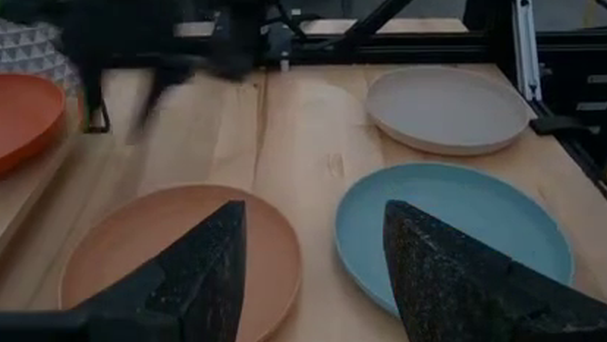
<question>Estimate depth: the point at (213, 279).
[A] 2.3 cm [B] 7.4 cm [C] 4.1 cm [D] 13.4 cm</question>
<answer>B</answer>
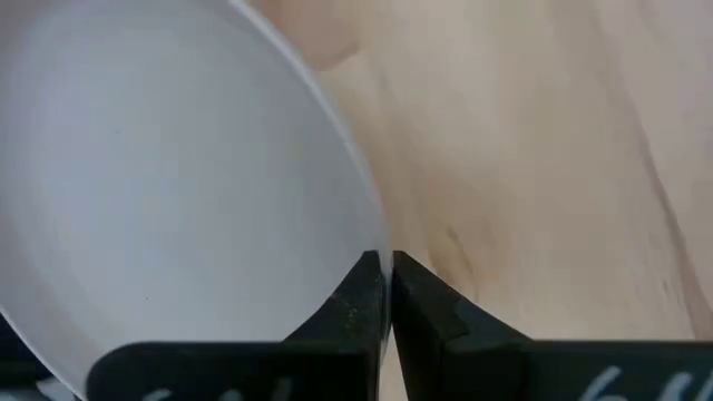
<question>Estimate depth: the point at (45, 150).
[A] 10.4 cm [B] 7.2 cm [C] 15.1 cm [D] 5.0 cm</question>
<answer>C</answer>
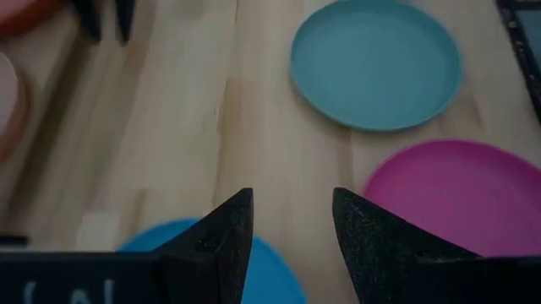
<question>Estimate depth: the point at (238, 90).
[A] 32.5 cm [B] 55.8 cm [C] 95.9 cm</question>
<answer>A</answer>
